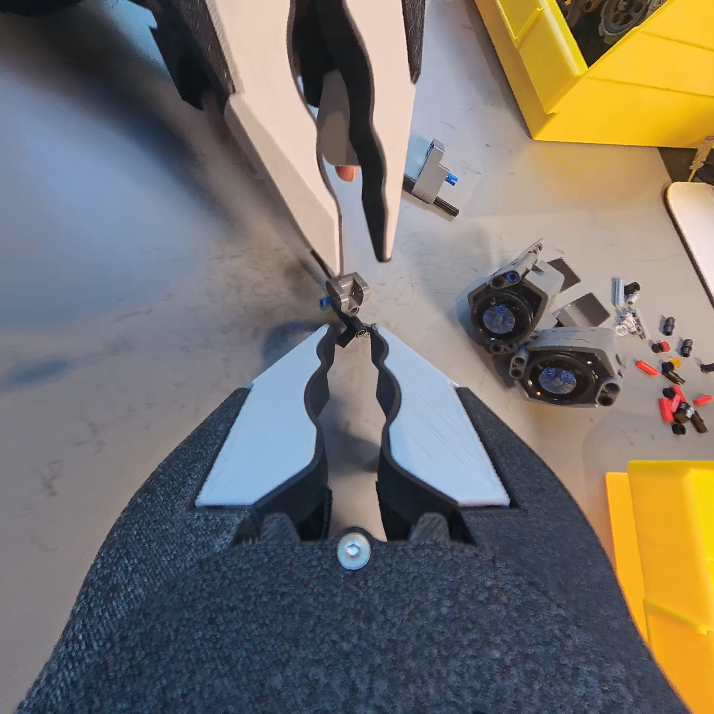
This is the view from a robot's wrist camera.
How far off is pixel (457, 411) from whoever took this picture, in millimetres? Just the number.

86

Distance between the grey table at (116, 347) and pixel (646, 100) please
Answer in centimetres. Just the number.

38.9

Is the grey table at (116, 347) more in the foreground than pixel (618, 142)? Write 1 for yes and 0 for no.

1

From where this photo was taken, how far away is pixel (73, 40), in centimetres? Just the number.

15.8

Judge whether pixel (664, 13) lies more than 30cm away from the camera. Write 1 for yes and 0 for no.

0

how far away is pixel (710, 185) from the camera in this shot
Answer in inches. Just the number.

11.9

